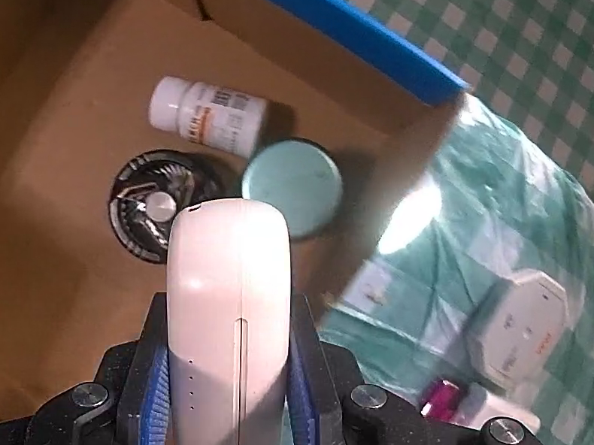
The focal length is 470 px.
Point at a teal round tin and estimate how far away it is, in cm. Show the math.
Pixel: (292, 191)
Edges: (258, 151), (333, 217)
Apparent span = sqrt((333 - 258)**2 + (217 - 151)**2) = 100 px
Real span ~ 4.1 cm
Depth = focal length * real span / apparent span = 470 * 4.1 / 100 = 19.3 cm
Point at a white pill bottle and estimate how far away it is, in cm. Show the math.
Pixel: (207, 116)
Edges: (151, 96), (262, 131)
Apparent span = sqrt((262 - 151)**2 + (131 - 96)**2) = 116 px
Real span ~ 6.0 cm
Depth = focal length * real span / apparent span = 470 * 6.0 / 116 = 24.3 cm
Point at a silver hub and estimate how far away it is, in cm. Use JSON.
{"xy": [152, 205], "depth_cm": 23.1}
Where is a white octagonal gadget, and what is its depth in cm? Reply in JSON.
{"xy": [522, 325], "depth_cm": 21.6}
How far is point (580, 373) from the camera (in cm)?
22.6
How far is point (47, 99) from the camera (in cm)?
27.0
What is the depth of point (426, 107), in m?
0.16
